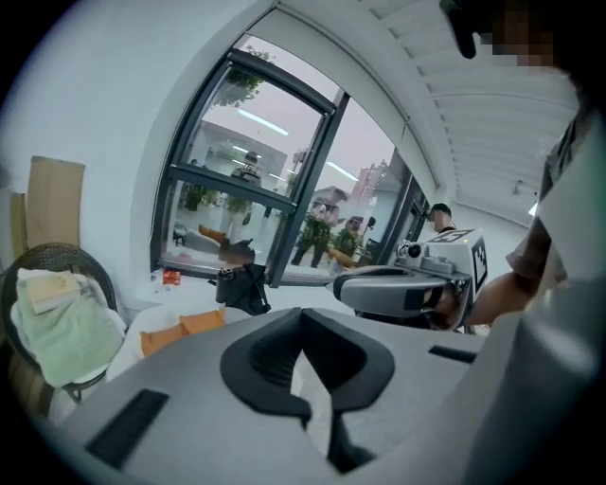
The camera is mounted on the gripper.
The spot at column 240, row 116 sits 70.1cm from the camera.
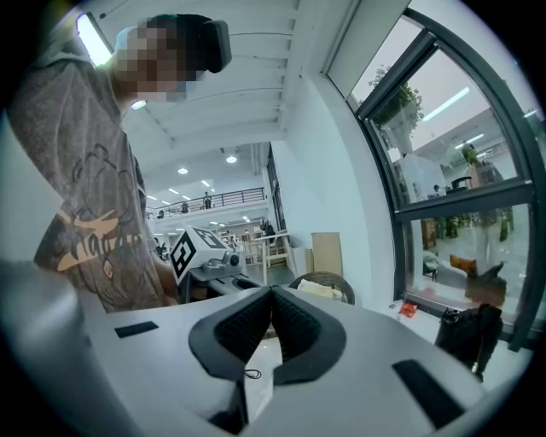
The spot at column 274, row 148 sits 309.1cm from the camera.
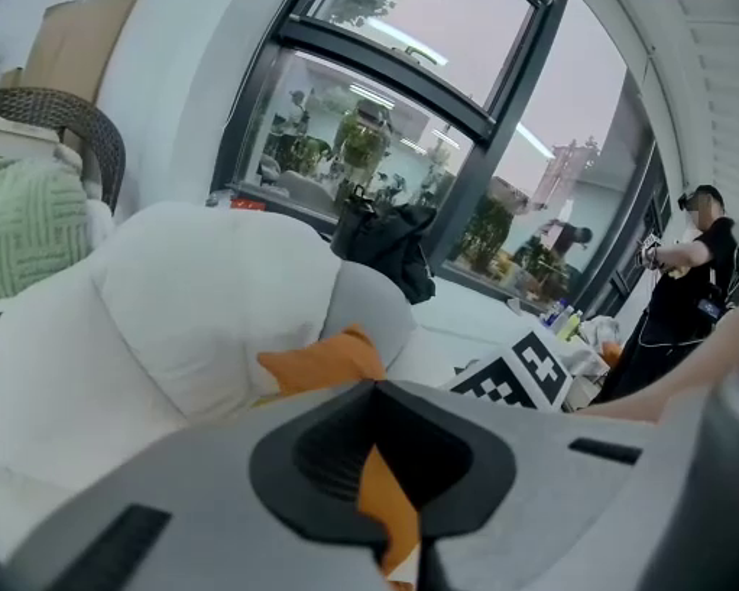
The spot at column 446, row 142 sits 74.9cm from the camera.
